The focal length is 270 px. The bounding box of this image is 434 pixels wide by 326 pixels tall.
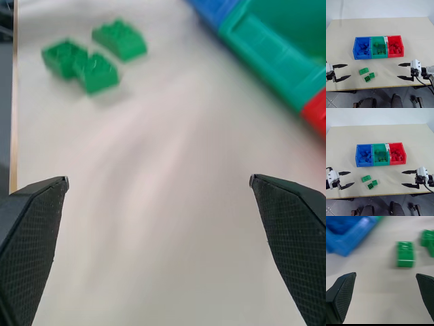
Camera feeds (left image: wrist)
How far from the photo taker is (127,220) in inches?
6.29

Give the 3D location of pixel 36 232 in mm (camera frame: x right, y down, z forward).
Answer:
(-34, 19, 71)

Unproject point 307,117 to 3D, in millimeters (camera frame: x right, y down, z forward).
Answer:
(97, -31, 185)

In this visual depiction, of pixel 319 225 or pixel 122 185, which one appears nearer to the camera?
pixel 319 225

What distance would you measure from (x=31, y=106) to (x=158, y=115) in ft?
0.35

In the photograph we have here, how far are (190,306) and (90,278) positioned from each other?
0.05m

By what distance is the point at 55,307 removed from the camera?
12.8 cm

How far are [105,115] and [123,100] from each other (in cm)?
2.3

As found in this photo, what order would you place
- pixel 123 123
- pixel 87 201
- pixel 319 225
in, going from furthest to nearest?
pixel 123 123
pixel 87 201
pixel 319 225

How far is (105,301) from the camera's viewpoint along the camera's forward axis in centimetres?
13.1

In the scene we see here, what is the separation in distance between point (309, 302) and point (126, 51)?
25.0 cm

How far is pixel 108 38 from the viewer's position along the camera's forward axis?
0.877 feet

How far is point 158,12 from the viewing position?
337mm

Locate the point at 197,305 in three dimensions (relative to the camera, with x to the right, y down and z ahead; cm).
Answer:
(1.6, 6.9, 13.0)

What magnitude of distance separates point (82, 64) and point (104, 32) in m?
0.07

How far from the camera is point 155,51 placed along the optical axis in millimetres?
281

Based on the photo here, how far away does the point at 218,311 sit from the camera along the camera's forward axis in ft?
0.42

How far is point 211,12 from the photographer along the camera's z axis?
0.833 ft

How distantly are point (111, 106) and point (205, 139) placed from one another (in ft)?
0.28

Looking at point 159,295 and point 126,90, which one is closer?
point 159,295

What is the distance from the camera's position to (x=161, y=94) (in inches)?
9.29

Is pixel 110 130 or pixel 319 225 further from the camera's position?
pixel 110 130

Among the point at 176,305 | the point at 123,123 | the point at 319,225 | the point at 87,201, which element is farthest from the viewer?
the point at 123,123
